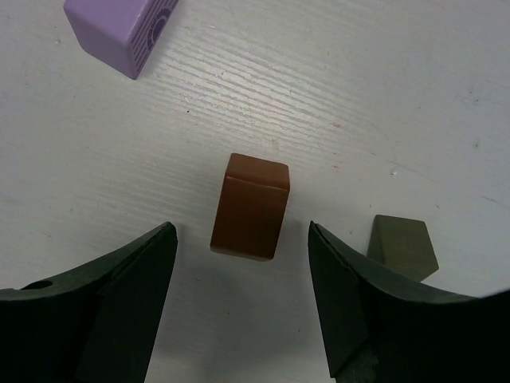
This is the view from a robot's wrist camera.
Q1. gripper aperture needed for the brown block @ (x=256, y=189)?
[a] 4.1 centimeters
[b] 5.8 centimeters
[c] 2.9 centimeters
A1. c

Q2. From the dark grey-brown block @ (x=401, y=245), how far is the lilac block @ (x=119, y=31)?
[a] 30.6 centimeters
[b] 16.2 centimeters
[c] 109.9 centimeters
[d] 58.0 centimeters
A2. b

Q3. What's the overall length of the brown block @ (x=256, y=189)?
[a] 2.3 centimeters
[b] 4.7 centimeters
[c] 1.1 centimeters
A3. b

